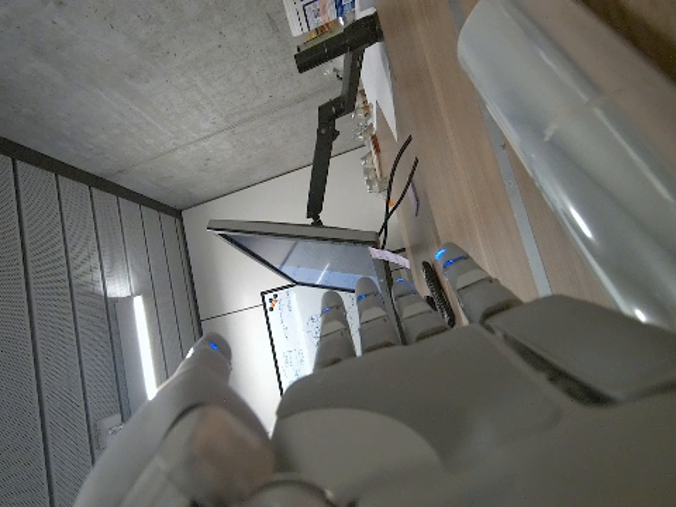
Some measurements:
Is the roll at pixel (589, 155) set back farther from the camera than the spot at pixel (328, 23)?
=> no
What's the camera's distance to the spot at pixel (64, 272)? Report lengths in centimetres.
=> around 132.5 cm
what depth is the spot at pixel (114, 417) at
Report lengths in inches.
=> around 54.3 in
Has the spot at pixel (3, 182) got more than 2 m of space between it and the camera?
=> no
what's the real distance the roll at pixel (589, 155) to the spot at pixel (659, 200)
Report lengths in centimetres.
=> around 2.4 cm
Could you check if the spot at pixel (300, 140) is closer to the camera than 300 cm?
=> yes
